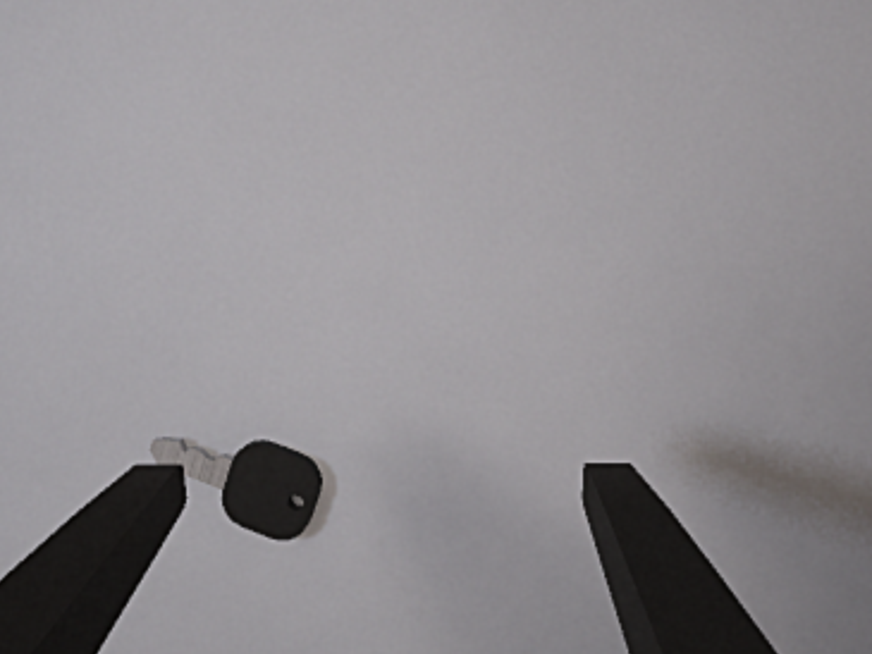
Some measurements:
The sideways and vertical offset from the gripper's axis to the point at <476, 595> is 1in right and 3in down.
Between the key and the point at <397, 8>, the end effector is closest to the key.
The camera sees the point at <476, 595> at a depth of 7in.
